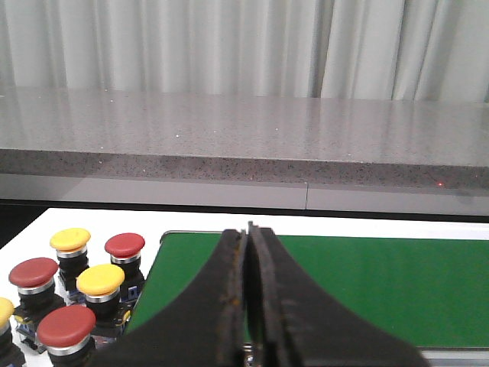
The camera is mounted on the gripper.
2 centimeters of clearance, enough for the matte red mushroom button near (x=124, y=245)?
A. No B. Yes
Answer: A
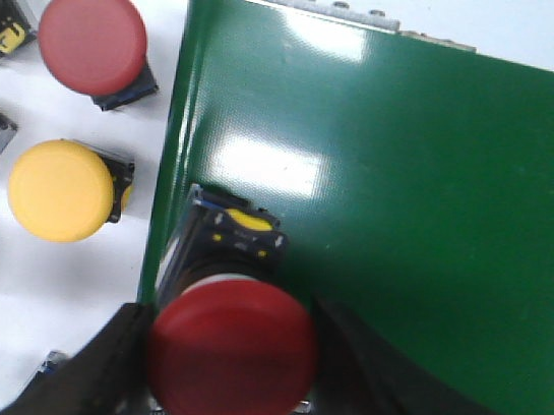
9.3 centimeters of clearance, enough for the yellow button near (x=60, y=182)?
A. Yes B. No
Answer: A
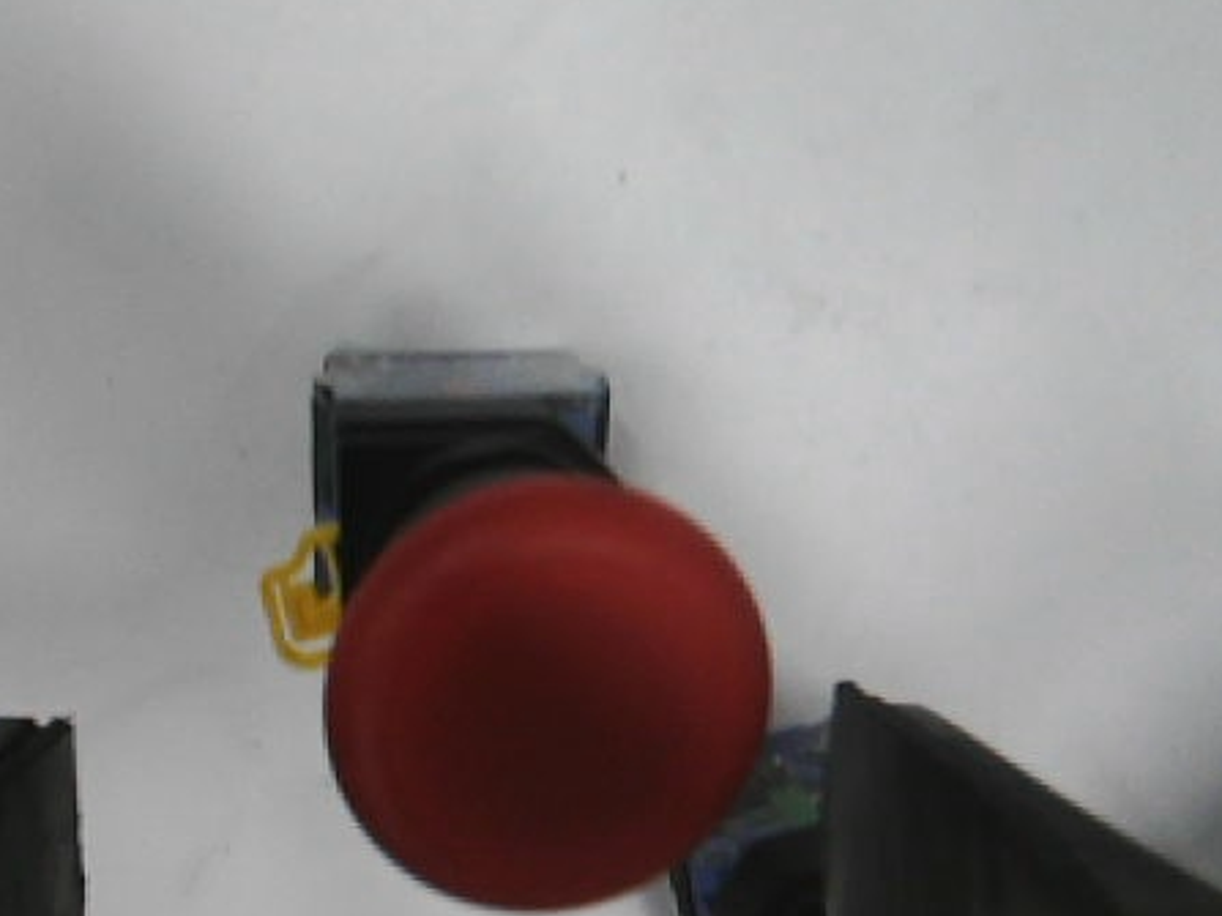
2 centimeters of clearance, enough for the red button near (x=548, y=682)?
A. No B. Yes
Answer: A
